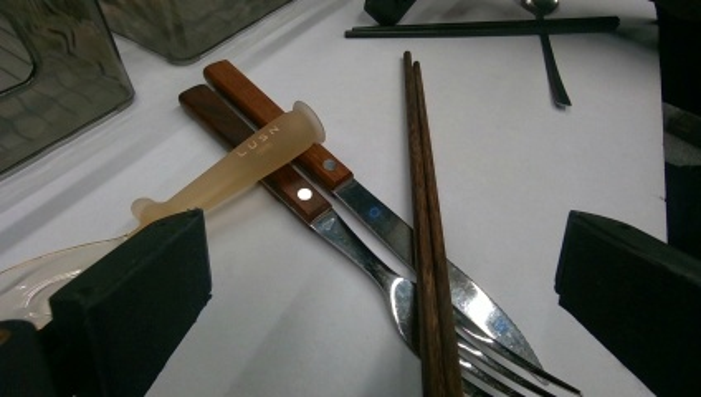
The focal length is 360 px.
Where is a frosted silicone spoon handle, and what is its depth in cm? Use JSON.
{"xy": [288, 136], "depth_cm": 14.6}
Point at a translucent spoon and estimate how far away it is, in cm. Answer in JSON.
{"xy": [30, 282], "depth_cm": 12.3}
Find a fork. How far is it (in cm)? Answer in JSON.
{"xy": [500, 374], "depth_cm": 12.2}
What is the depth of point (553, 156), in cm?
19.7
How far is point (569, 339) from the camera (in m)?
0.14
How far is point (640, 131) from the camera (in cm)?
22.2
